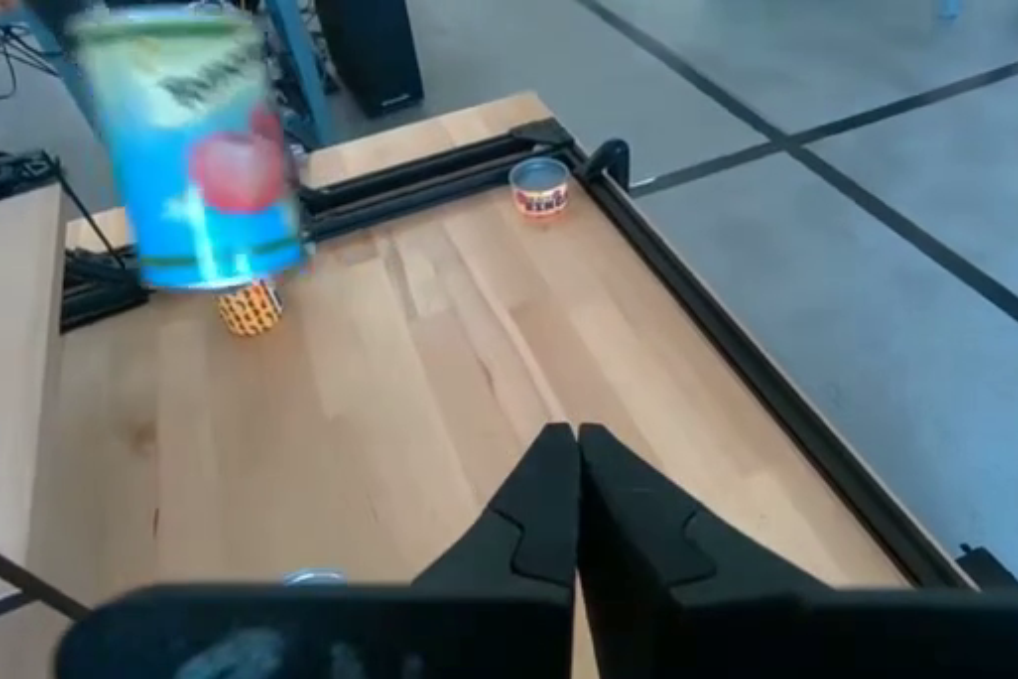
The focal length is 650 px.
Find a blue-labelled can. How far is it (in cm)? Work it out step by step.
Location: (173, 58)
Endpoints: (113, 161), (278, 120)
Apparent size = sqrt((278 - 113)**2 + (161 - 120)**2) = 170 px
Actual size ~ 6.3 cm
Depth = focal length * actual size / apparent size = 650 * 6.3 / 170 = 24.1 cm
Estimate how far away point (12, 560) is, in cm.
32.2
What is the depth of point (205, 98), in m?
0.24
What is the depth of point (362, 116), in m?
2.66
